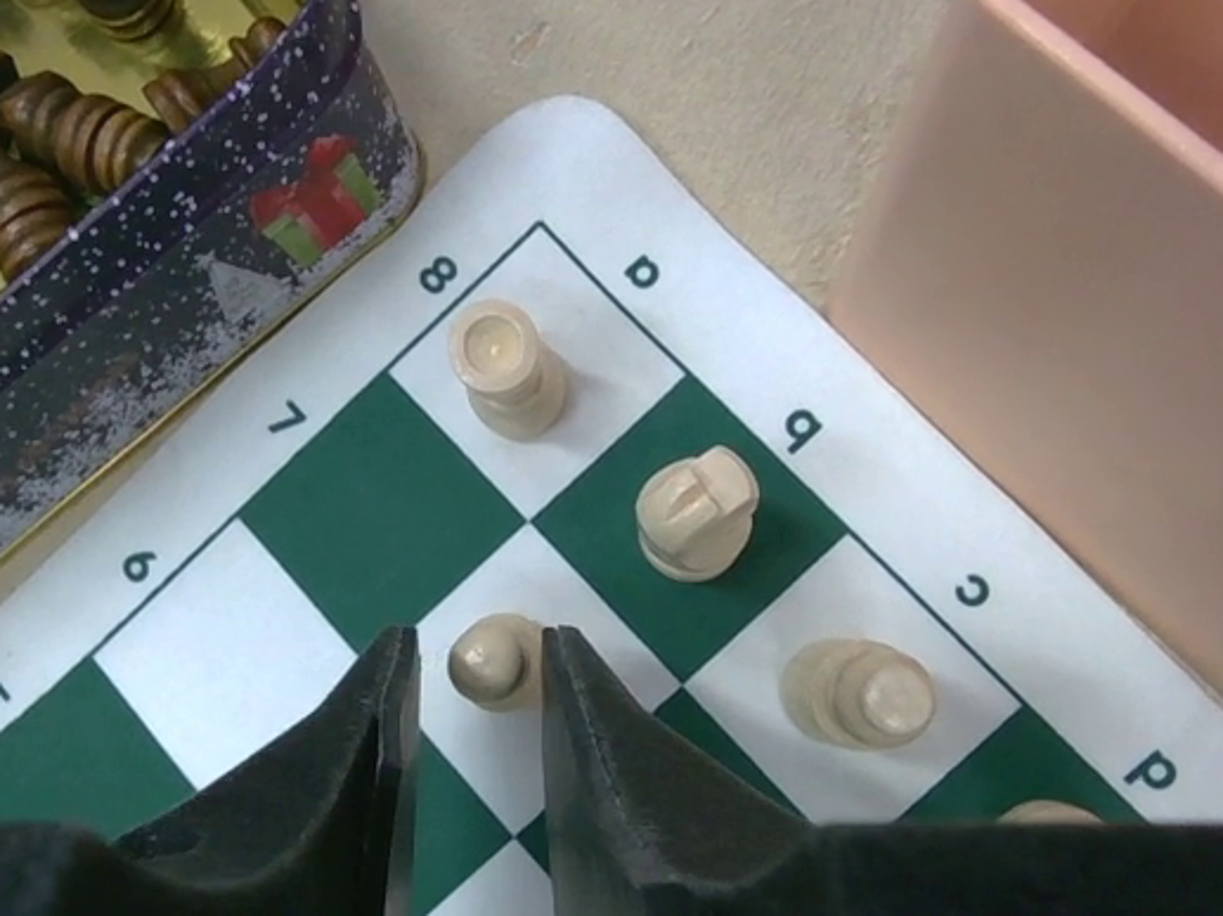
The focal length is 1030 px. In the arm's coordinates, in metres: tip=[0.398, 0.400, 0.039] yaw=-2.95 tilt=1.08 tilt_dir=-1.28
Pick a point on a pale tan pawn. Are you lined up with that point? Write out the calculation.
Pale tan pawn: pixel (490, 663)
Spot straight below the gripper: (485, 649)
Offset right in the picture: about 0.001 m
Offset up in the picture: about -0.002 m
Picture right, in the arm's axes = (cos(yaw), sin(yaw)) = (cos(-2.95), sin(-2.95)) = (-0.982, -0.190)
Picture up, in the arm's axes = (-sin(yaw), cos(yaw)) = (0.190, -0.982)
Move = offset right * picture right + offset up * picture up = 0.001 * (-0.982, -0.190) + (-0.002) * (0.190, -0.982) = (-0.001, 0.002) m
Target = tip + move = (0.398, 0.400) + (-0.001, 0.002) = (0.397, 0.402) m
Length of the move = sqrt((-0.001)^2 + 0.002^2) = 0.002 m
Lined up (within 0.02 m)? 0.002 < 0.02, so yes
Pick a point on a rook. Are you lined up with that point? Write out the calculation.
Rook: pixel (512, 368)
Spot straight below the gripper: (485, 649)
Offset right in the picture: about 0.007 m
Offset up in the picture: about 0.039 m
Picture right, in the arm's axes = (cos(yaw), sin(yaw)) = (cos(-2.95), sin(-2.95)) = (-0.982, -0.190)
Picture up, in the arm's axes = (-sin(yaw), cos(yaw)) = (0.190, -0.982)
Move = offset right * picture right + offset up * picture up = 0.007 * (-0.982, -0.190) + 0.039 * (0.190, -0.982) = (0.001, -0.040) m
Target = tip + move = (0.398, 0.400) + (0.001, -0.040) = (0.399, 0.360) m
Length of the move = sqrt(0.001^2 + (-0.040)^2) = 0.040 m
Lined up (within 0.02 m)? 0.040 >= 0.02, so no
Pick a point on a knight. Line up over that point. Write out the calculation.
Knight: pixel (694, 514)
Spot straight below the gripper: (485, 649)
Offset right in the picture: about 0.031 m
Offset up in the picture: about 0.015 m
Picture right, in the arm's axes = (cos(yaw), sin(yaw)) = (cos(-2.95), sin(-2.95)) = (-0.982, -0.190)
Picture up, in the arm's axes = (-sin(yaw), cos(yaw)) = (0.190, -0.982)
Move = offset right * picture right + offset up * picture up = 0.031 * (-0.982, -0.190) + 0.015 * (0.190, -0.982) = (-0.028, -0.021) m
Target = tip + move = (0.398, 0.400) + (-0.028, -0.021) = (0.370, 0.379) m
Length of the move = sqrt((-0.028)^2 + (-0.021)^2) = 0.035 m
Lined up to begin with (within 0.02 m)? 0.035 >= 0.02, so no
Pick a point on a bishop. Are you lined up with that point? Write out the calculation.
Bishop: pixel (862, 694)
Spot straight below the gripper: (485, 649)
Offset right in the picture: about 0.050 m
Offset up in the picture: about -0.008 m
Picture right, in the arm's axes = (cos(yaw), sin(yaw)) = (cos(-2.95), sin(-2.95)) = (-0.982, -0.190)
Picture up, in the arm's axes = (-sin(yaw), cos(yaw)) = (0.190, -0.982)
Move = offset right * picture right + offset up * picture up = 0.050 * (-0.982, -0.190) + (-0.008) * (0.190, -0.982) = (-0.051, -0.002) m
Target = tip + move = (0.398, 0.400) + (-0.051, -0.002) = (0.347, 0.398) m
Length of the move = sqrt((-0.051)^2 + (-0.002)^2) = 0.051 m
Lined up (within 0.02 m)? 0.051 >= 0.02, so no
